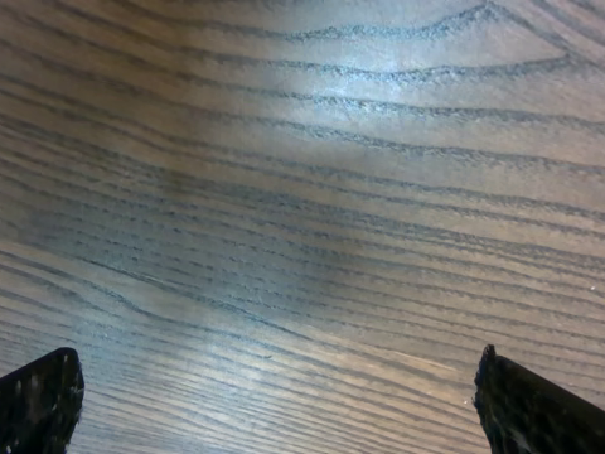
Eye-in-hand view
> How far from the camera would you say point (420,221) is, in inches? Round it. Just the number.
6
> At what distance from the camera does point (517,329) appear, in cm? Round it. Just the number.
17
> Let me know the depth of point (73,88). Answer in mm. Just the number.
115
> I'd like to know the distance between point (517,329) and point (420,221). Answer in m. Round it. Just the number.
0.07
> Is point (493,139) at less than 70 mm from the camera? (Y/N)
N
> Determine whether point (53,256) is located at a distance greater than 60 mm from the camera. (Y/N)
Y
